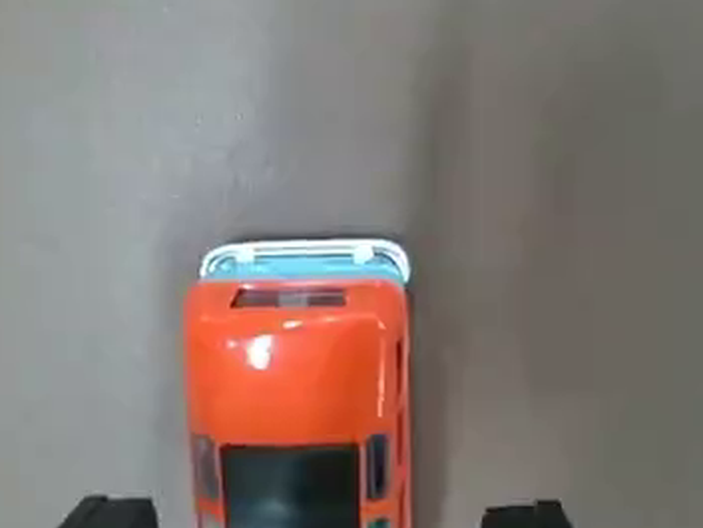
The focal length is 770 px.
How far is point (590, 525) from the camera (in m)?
0.215
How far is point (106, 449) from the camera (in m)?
0.210
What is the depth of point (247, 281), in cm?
16.9
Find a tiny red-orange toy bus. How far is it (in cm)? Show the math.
Position in the image: (297, 325)
Endpoints: (195, 493), (408, 491)
Apparent span = √((408 - 195)² + (493 - 491)²) = 213 px
Real span ≈ 4.6 cm
Depth = focal length · real span / apparent span = 770 · 4.6 / 213 = 16.6 cm
